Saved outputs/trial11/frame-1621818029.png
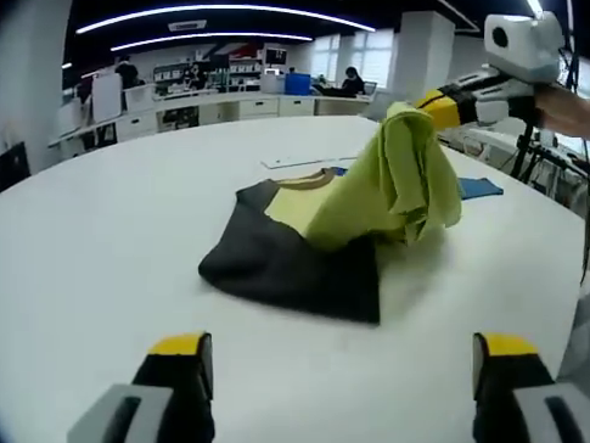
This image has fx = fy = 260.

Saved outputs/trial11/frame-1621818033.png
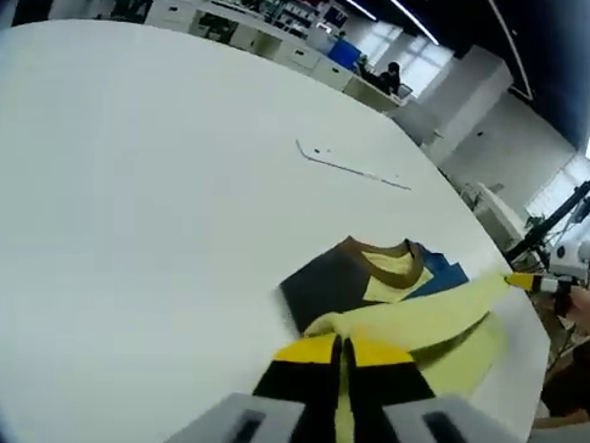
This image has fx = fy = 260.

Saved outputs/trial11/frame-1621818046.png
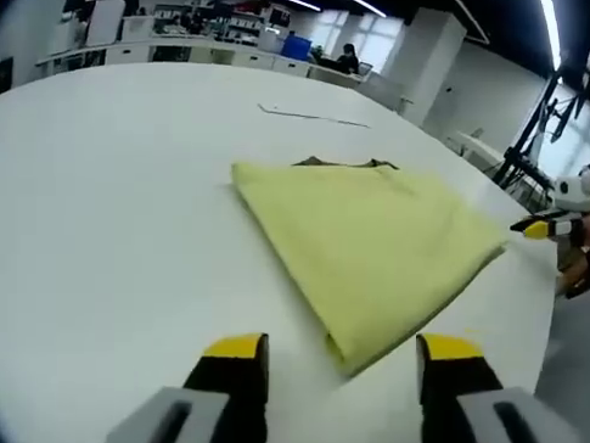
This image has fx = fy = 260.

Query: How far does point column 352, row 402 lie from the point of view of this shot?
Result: Its depth is about 0.12 m.
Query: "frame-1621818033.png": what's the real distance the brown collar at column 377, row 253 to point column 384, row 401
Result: Approximately 0.24 m.
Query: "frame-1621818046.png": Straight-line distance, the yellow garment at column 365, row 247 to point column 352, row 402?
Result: Looks like 0.13 m.
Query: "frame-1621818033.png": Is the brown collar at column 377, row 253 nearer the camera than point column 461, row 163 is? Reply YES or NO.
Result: YES
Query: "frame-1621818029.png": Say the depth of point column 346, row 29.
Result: Point column 346, row 29 sits about 5.05 m away.
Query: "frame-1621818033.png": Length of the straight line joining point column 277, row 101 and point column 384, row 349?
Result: Straight line: 0.50 m.
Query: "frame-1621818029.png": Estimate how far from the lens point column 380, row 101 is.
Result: Point column 380, row 101 sits about 2.73 m away.
